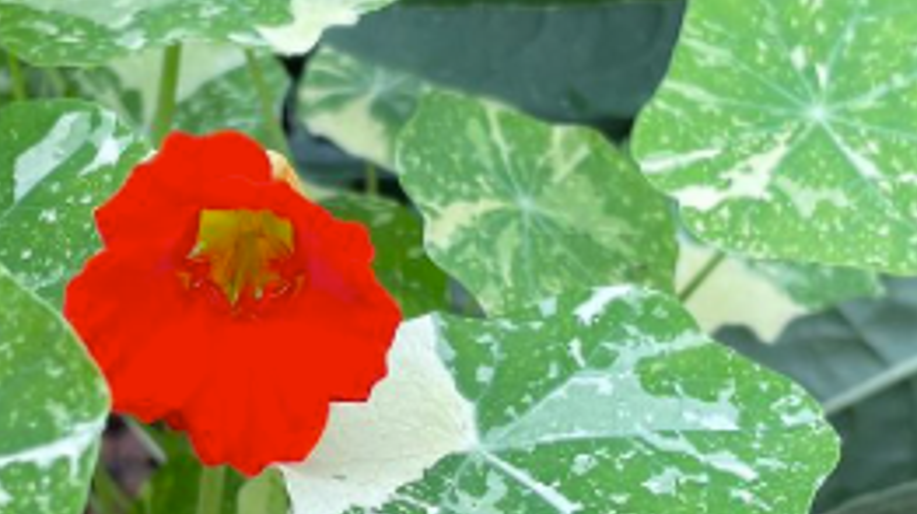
What is the distance between the red nasturtium flower at (x=232, y=302) and the white speckled leaf at (x=561, y=484), measured point to point? Reply in plain English. The distance is about 1.9 inches.
Q: distance between pixel (x=229, y=319) and pixel (x=397, y=470)? Reply in plain English. Just about 1.3 inches.
distance pixel (x=733, y=484) and pixel (x=813, y=152)
Reply in plain English. Somewhere around 2.5 inches.
Camera-to-red nasturtium flower at (x=232, y=302) range? Reply in plain English. 15.3 inches, roughly.
